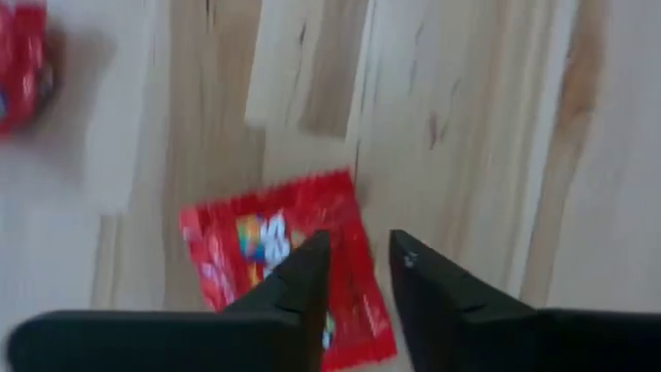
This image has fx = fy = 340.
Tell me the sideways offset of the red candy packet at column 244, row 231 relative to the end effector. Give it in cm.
Maybe 4.6 cm to the left.
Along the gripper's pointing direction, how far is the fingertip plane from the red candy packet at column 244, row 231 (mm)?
That'd be 26 mm.
